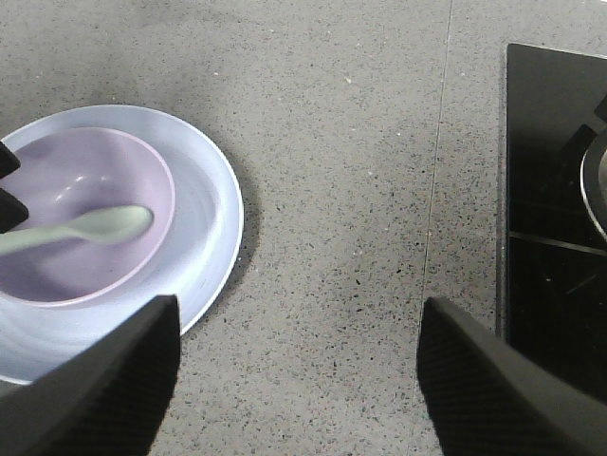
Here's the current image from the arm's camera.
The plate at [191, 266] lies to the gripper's left.
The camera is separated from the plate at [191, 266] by 13.3 in.
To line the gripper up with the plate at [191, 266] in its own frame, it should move 3.2 in to the left and 3.4 in down.
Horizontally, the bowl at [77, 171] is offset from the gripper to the left.
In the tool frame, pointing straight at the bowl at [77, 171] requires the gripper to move down.
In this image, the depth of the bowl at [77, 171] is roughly 14.2 in.
